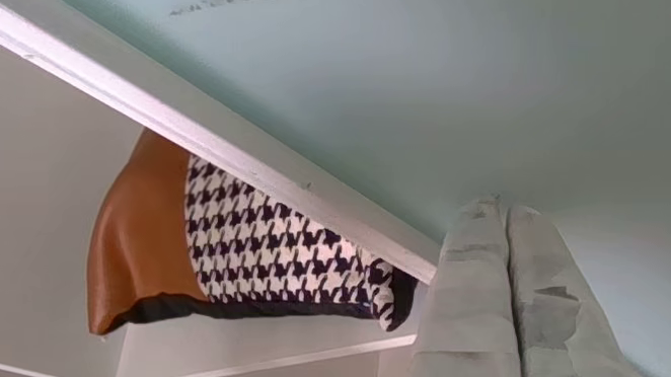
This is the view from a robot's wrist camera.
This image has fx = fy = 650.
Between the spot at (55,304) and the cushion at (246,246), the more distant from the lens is the spot at (55,304).
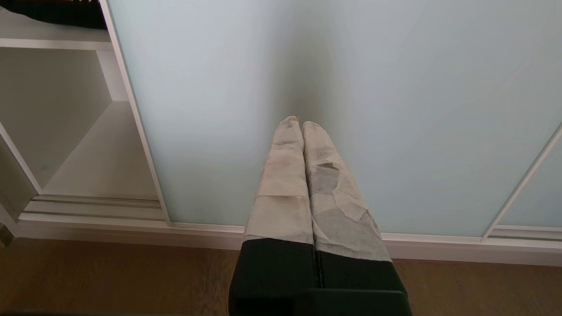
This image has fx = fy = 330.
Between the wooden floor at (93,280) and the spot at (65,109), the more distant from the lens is the spot at (65,109).
